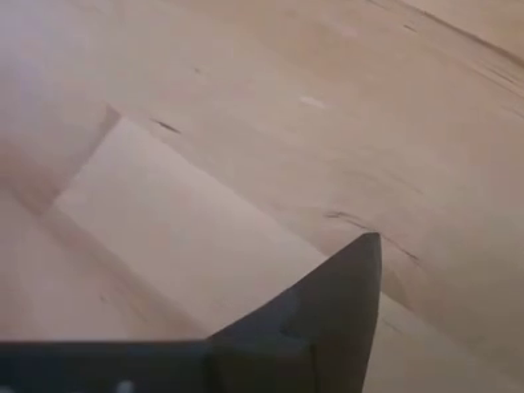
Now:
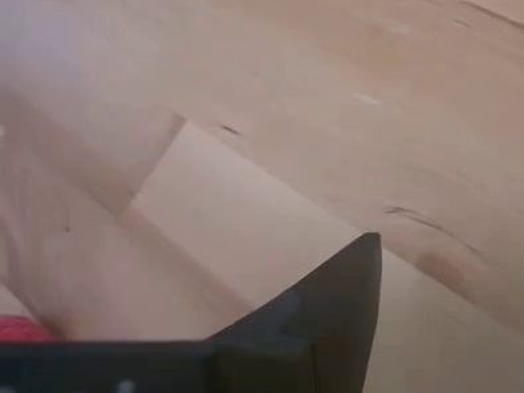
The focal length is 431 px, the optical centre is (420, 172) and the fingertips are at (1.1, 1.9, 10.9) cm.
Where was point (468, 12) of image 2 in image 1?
[418, 19]
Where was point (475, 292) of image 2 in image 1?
[411, 298]
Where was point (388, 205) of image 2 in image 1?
[328, 209]
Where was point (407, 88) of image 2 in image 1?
[353, 92]
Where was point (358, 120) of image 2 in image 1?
[302, 122]
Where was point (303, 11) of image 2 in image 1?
[251, 9]
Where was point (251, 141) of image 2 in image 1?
[190, 140]
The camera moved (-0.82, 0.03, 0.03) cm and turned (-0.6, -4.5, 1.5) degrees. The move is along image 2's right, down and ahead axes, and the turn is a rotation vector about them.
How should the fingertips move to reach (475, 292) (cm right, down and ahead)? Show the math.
Same point in image 1: (411, 298)
Lens distortion: small
With the camera's turn undone = (411, 298) rotated by (0.6, 4.5, -1.5) degrees = (448, 293)
Disparity in x = 448 - 475 = -27 px
Pixels from centre = 448 - 420 = 28 px
Depth = (focal length · move right - pixels from centre · move ahead) / disparity = (431 · (-0.82) - 28 · 0.03) / (-27) = (-353.42 - 0.84) / (-27) = -354.26 / (-27) = 13.1 cm
Right of the camera = (x - centre x) · depth / focal length = (475 - 420) · 13.1 / 431 = 1.7 cm
Down from the camera = (y - centre y) · depth / focal length = (292 - 172) · 13.1 / 431 = 3.6 cm
Offset = (right, down, depth) - fingertips = (1.7, 3.6, 13.1) - (1.1, 1.9, 10.9) = (0.6, 1.7, 2.2) cm
Would the fingertips close on that exact spot? no
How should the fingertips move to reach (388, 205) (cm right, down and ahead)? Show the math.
Same point in image 1: (328, 209)
Lens distortion: small
With the camera's turn undone = (328, 209) rotated by (0.6, 4.5, -1.5) degrees = (364, 206)
Disparity in x = 364 - 388 = -24 px
Pixels from centre = 364 - 420 = -56 px
Depth = (focal length · move right - pixels from centre · move ahead) / disparity = (431 · (-0.82) - (-56) · 0.03) / (-24) = (-353.42 - (-1.68)) / (-24) = -351.74 / (-24) = 14.7 cm
Right of the camera = (x - centre x) · depth / focal length = (388 - 420) · 14.7 / 431 = -1.1 cm
Down from the camera = (y - centre y) · depth / focal length = (205 - 172) · 14.7 / 431 = 1.1 cm
Offset = (right, down, depth) - fingertips = (-1.1, 1.1, 14.7) - (1.1, 1.9, 10.9) = (-2.2, -0.8, 3.8) cm
Would the fingertips close on that exact spot? no
